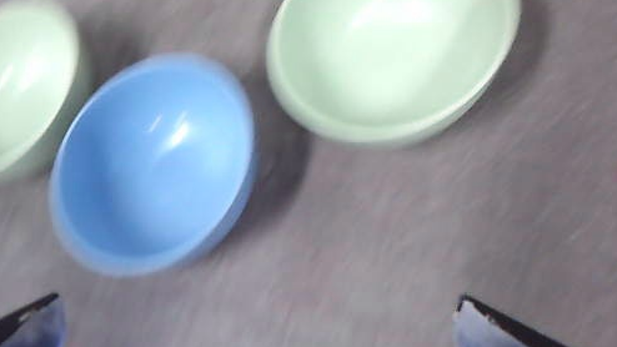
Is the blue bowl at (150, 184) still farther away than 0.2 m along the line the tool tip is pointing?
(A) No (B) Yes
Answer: B
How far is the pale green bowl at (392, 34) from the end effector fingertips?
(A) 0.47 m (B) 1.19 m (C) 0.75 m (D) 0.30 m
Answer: D
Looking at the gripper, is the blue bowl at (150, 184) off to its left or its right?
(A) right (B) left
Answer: B
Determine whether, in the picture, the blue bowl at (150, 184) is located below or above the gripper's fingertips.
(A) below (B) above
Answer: B
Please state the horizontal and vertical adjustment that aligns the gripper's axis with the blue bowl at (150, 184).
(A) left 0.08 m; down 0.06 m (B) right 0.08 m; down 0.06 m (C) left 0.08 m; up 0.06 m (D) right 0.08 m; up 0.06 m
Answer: A
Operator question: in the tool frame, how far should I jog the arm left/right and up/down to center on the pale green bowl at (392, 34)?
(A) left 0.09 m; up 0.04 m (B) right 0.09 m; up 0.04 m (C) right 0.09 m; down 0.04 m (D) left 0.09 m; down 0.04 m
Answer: B
